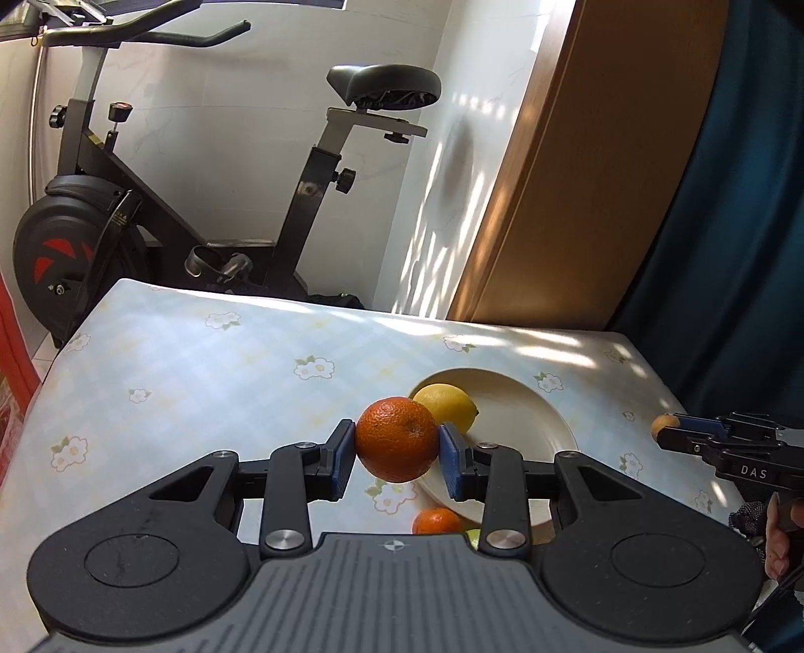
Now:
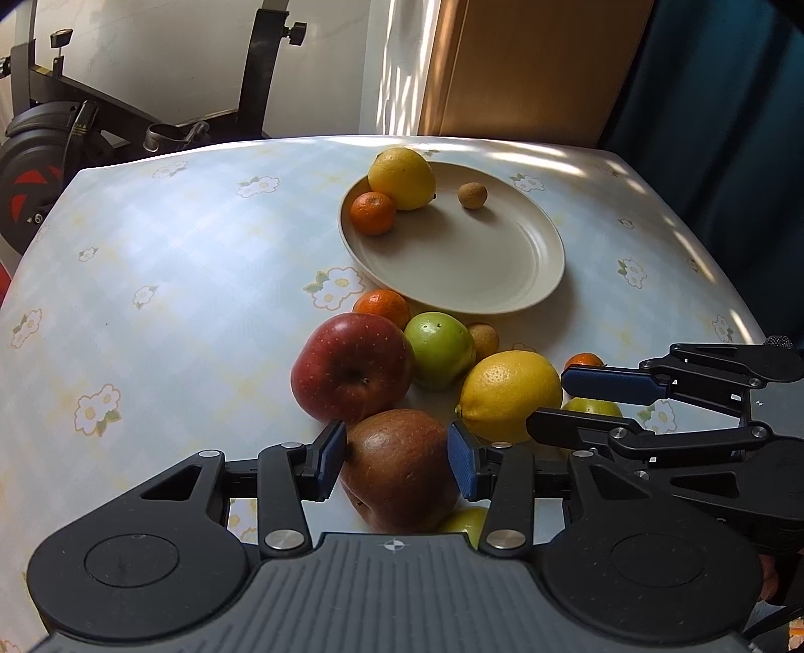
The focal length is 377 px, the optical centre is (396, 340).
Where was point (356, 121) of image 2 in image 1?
[378, 266]
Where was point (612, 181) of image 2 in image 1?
[619, 368]
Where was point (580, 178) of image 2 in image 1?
[592, 371]
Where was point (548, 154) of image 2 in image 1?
[567, 345]
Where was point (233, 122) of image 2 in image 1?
[270, 256]
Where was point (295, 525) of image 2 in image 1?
on the gripper
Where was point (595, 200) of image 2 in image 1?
[604, 394]
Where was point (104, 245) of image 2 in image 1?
[156, 391]
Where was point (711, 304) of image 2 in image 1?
[696, 481]
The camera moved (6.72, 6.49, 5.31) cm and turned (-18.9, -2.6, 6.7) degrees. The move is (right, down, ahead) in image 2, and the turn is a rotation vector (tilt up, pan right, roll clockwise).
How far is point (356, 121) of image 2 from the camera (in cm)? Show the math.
Match in image 1: (378, 266)
Lens distortion: too large to triangulate
Depth ~ 101.8 cm
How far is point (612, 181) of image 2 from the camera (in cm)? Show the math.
Match in image 1: (619, 368)
Lens distortion: too large to triangulate
Depth ~ 45.8 cm
